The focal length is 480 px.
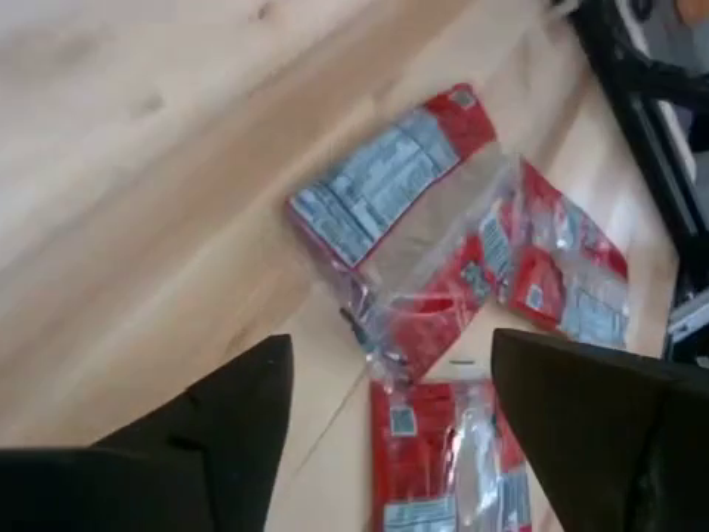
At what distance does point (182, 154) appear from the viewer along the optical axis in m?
0.189

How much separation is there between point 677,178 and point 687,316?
0.152m

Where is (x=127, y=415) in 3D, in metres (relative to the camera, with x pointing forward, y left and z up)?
(0.157, 0.076, -0.050)

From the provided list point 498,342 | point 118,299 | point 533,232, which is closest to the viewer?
point 498,342

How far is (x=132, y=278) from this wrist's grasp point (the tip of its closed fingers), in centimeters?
10.5

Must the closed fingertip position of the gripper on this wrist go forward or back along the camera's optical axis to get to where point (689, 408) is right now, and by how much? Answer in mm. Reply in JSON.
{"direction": "back", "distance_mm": 51}

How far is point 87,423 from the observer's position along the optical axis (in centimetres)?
14.8

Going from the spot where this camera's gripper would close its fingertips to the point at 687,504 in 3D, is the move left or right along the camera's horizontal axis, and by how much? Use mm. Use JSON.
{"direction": "right", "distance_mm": 28}

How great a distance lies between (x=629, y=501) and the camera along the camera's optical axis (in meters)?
0.060

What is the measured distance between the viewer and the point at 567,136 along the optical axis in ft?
1.338

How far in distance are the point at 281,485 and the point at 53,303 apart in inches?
4.33

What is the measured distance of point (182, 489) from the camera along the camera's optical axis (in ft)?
0.190

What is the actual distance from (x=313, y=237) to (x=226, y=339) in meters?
0.063

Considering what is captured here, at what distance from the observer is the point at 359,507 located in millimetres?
216

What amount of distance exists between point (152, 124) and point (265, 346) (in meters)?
0.125

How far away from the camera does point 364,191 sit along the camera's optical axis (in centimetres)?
24.3

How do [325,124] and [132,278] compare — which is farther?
[325,124]

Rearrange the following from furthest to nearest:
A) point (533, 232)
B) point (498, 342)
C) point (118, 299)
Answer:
point (533, 232) > point (118, 299) > point (498, 342)

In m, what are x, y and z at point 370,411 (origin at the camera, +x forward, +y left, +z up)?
(0.231, -0.007, -0.071)

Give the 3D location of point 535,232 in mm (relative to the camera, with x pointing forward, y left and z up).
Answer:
(324, -122, 22)

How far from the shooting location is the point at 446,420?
24.7 cm

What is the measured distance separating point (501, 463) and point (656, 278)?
33.0 cm

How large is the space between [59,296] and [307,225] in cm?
10.6

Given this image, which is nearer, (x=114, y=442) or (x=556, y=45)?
(x=114, y=442)

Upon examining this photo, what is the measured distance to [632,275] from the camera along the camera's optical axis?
446 millimetres

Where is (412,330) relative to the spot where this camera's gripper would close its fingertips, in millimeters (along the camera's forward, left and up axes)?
(129, -21, -12)
